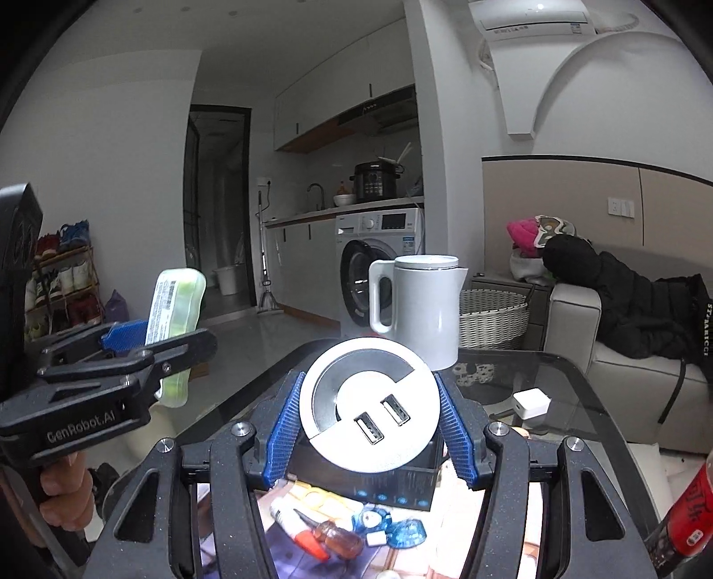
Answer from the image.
Tell me how far it is between the small screwdriver at (339, 537) and pixel (357, 84).
Answer:
89.3 inches
what depth is the white kettle at (419, 307) at
Answer:
20.5 inches
Compute the depth of the black open box at (397, 483) in camera coordinates.
Answer:
8.7 inches
How far is the small screwdriver at (339, 537) from where the picture was taken?
Answer:
7.1 inches
I need the depth offset of pixel (223, 311) relative to the glue tube at (297, 532), please.
Answer:
90.2 inches
